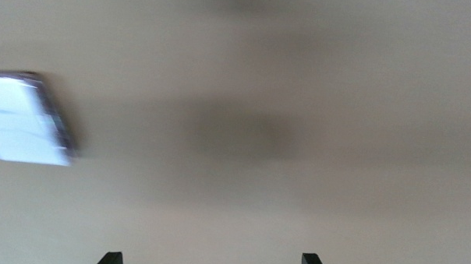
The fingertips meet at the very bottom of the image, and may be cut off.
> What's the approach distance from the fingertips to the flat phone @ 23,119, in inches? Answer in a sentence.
Ignoring sideways offset, the flat phone @ 23,119 is ahead of the fingertips along the gripper's axis by 3.7 in.
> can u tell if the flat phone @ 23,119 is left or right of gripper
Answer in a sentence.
With respect to the fingers, the flat phone @ 23,119 is located on the left.
